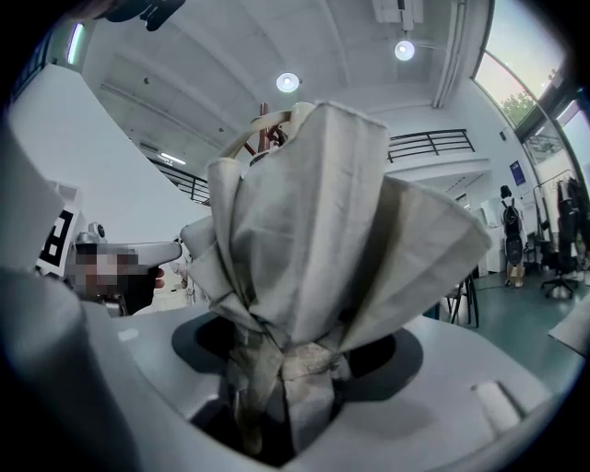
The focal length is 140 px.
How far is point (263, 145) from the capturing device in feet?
1.278

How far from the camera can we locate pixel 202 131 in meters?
3.769

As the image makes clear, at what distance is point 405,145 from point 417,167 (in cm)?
84.9

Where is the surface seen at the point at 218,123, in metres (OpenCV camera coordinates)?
(-2.687, -3.762, 3.713)

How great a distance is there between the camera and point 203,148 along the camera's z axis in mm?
4350

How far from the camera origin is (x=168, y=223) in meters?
1.662

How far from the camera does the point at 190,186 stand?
3545 millimetres

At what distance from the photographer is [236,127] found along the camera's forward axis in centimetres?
408.1

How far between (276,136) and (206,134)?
18.768 feet

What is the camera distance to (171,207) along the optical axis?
1.726 meters

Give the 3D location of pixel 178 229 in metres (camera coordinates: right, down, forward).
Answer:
(-1.858, -0.047, 1.825)

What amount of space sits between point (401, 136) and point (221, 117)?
17.877 feet

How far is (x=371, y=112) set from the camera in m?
3.019

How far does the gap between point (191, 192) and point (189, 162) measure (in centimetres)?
230.1

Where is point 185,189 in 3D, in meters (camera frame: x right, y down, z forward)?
(-3.300, -1.278, 3.452)

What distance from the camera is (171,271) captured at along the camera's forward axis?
158.9 centimetres
